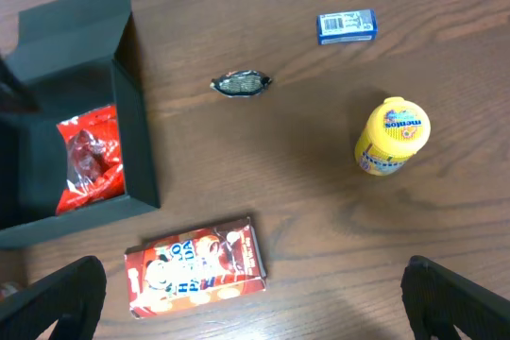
Say the depth of the yellow bottle near x=394, y=137. No need to be exact.

about 29 cm

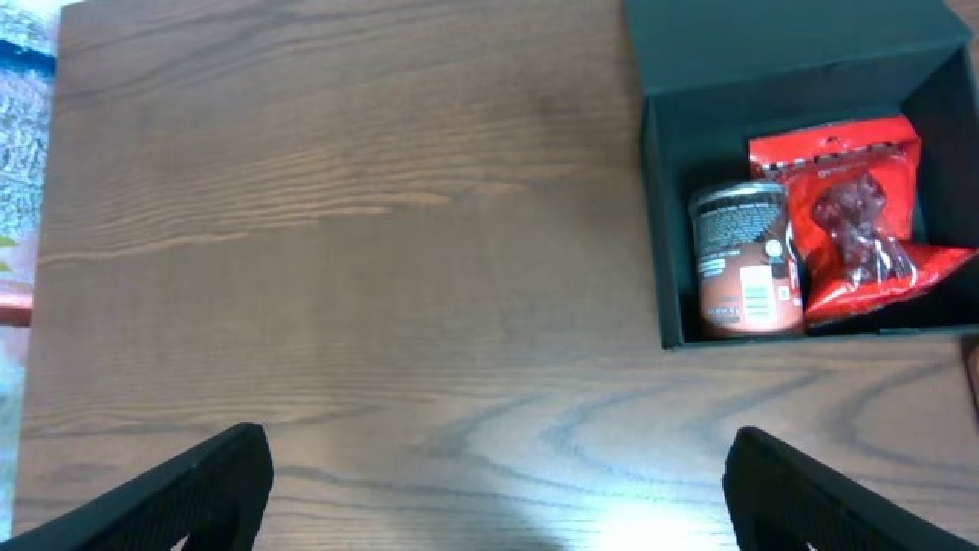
Say the depth of the can near x=739, y=213. No need to be exact.

about 33 cm

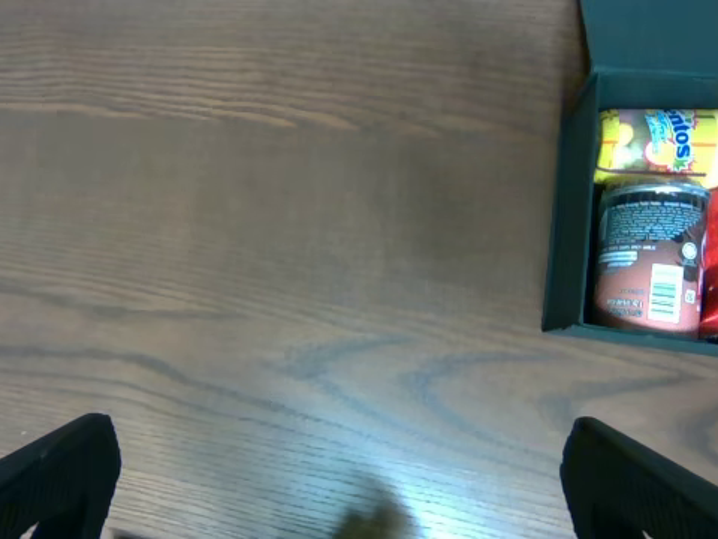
Say the depth of the yellow bottle near x=658, y=142. No need to be exact.

about 34 cm

